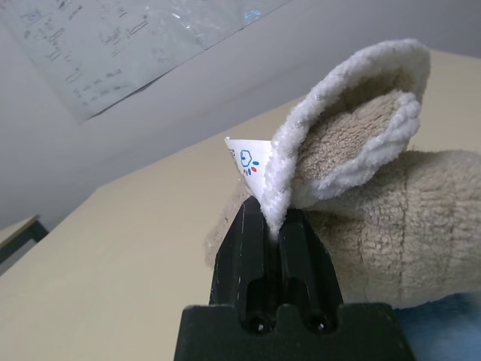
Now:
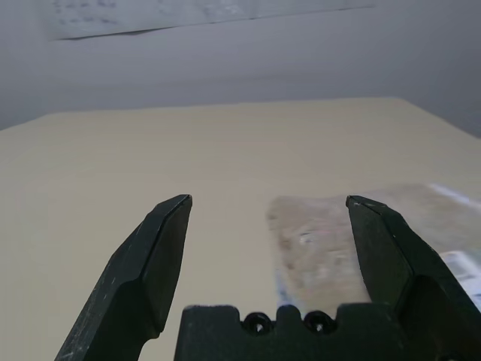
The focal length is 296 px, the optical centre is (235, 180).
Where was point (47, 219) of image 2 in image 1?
[104, 300]
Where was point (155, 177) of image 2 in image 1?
[188, 227]
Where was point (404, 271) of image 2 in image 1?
on the gripper
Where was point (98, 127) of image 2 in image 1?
[139, 185]
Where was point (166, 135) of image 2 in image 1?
[195, 175]
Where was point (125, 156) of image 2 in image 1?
[163, 210]
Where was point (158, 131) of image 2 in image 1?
[188, 173]
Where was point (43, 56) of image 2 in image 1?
[81, 137]
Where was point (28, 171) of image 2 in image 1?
[88, 251]
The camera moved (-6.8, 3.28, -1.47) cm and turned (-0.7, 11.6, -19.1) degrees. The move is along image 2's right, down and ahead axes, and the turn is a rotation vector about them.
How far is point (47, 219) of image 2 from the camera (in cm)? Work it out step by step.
In image 1: (104, 300)
Lens distortion: small
With the camera's turn undone = (104, 300) rotated by (0.7, -11.6, 19.1) degrees = (-12, 245)
Parallax in x = -12 - 47 = -59 px
Pixels from centre = -12 - 235 = -247 px
Depth = (focal length × move right - pixels from centre × move ahead) / parallax = (296 × (-6.8) - (-247) × (-1.47)) / (-59) = (-2012.8 - 363.09) / (-59) = -2375.89 / (-59) = 40.3 cm
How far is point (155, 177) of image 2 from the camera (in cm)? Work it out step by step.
In image 1: (188, 227)
Lens distortion: small
With the camera's turn undone = (188, 227) rotated by (0.7, -11.6, 19.1) degrees = (112, 197)
Parallax in x = 112 - 155 = -43 px
Pixels from centre = 112 - 235 = -123 px
Depth = (focal length × move right - pixels from centre × move ahead) / parallax = (296 × (-6.8) - (-123) × (-1.47)) / (-43) = (-2012.8 - 180.81) / (-43) = -2193.61 / (-43) = 51.0 cm
